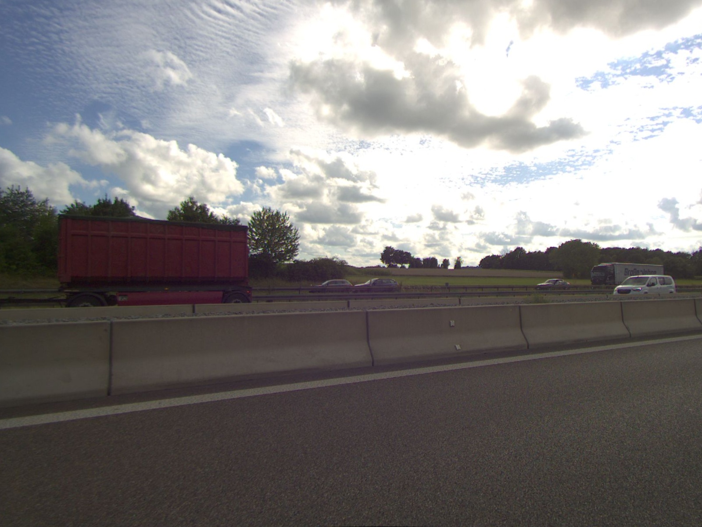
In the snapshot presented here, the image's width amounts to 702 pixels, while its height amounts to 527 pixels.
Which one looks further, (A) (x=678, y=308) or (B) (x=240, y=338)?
(A) (x=678, y=308)

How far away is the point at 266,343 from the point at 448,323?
10.8 ft

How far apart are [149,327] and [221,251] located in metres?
13.2

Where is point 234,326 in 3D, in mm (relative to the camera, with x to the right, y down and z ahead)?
(-1591, 838, 6061)

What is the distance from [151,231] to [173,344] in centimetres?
1296

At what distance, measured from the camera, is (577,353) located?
7.52 meters

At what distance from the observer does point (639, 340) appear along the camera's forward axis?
8.98 meters

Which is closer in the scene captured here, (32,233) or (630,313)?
(630,313)

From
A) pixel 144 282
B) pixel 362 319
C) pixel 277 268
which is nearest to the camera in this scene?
pixel 362 319

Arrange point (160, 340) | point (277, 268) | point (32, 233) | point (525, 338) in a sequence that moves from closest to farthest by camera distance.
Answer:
point (160, 340) < point (525, 338) < point (32, 233) < point (277, 268)

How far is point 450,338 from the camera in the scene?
758 cm

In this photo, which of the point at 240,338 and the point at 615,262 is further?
the point at 615,262

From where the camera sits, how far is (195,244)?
59.2 feet

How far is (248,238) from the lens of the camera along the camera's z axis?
1895 centimetres

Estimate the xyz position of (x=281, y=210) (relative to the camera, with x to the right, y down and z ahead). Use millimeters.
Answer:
(-7788, -5730, 49302)

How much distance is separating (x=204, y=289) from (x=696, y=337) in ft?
54.1

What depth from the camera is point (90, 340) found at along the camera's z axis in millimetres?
5333

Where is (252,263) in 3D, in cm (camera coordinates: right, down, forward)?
(-423, 0, 1907)

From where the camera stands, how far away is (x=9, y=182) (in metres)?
54.5

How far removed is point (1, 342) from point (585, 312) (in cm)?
1014

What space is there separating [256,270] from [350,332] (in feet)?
42.6

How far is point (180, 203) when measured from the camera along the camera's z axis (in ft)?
153

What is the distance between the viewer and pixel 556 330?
8862 millimetres
